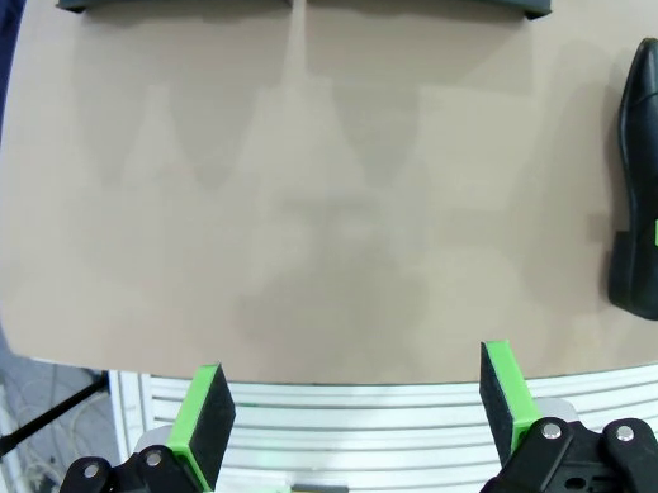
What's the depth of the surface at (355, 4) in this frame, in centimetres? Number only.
39
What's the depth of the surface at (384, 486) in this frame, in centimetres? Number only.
56
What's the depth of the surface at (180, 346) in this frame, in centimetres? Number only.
41
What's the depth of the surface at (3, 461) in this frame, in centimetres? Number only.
128
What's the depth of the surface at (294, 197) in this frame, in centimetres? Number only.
40
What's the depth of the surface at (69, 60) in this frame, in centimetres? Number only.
39
